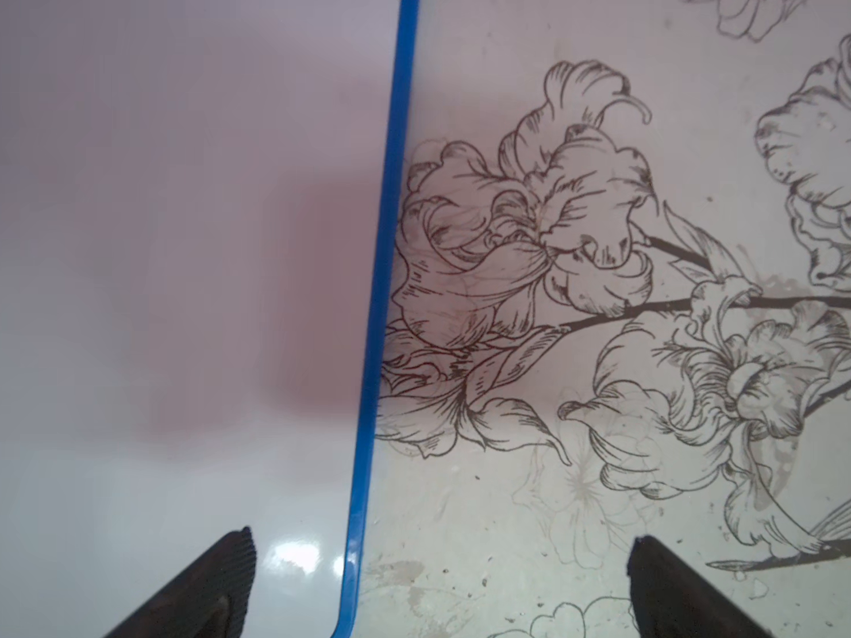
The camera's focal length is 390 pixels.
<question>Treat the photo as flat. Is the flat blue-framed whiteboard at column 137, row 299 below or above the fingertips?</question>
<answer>above</answer>
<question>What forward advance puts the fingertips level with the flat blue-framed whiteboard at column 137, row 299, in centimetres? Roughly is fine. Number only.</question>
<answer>5</answer>
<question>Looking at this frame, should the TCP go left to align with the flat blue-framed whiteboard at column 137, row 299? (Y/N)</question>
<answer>Y</answer>
